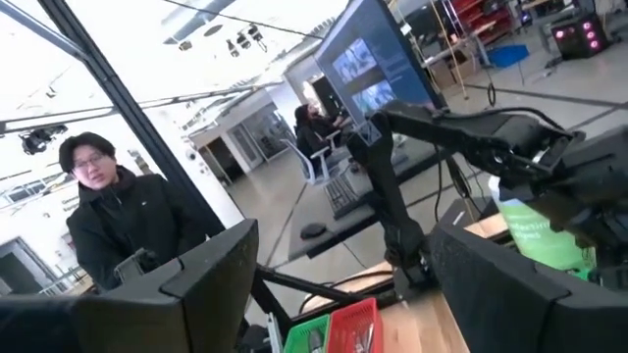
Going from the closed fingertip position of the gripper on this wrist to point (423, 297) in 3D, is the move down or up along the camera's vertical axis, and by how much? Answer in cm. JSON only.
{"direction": "down", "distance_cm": 25.1}

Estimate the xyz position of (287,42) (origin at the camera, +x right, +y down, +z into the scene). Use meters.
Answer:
(-0.340, -1.760, 4.154)

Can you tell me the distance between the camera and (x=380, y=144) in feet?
1.83

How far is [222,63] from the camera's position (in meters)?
4.16

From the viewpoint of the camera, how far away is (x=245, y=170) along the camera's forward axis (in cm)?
495.6

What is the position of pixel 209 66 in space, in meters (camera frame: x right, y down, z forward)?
(-1.352, -1.440, 4.114)

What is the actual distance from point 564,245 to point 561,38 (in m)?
4.79

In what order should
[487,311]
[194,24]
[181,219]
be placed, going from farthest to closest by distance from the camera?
1. [194,24]
2. [181,219]
3. [487,311]

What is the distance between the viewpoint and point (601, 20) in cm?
369.5

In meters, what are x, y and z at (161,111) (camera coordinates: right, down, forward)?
(-1.946, -0.844, 4.052)

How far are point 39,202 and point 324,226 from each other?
4.40 meters

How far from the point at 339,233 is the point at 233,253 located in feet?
3.48

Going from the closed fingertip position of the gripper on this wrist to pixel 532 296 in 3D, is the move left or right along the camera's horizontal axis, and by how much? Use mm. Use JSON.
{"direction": "right", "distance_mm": 33}

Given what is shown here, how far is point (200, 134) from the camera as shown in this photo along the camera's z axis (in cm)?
473.6

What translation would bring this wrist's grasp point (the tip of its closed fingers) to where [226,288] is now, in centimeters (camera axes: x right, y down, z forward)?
(-3.2, 0.9, -3.1)

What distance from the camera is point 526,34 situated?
5221mm

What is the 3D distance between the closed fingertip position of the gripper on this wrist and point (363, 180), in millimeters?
1098

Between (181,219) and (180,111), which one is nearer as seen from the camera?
(181,219)

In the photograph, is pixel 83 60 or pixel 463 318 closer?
pixel 463 318

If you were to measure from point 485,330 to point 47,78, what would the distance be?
157.41 inches

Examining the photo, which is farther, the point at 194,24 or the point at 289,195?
the point at 289,195

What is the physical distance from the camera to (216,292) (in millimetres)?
72

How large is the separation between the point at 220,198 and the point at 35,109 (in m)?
2.16

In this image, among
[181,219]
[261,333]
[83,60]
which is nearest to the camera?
[83,60]

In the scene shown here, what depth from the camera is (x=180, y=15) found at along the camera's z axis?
3328 millimetres

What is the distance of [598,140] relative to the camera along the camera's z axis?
31.2cm

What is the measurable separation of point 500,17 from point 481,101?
1.92 meters
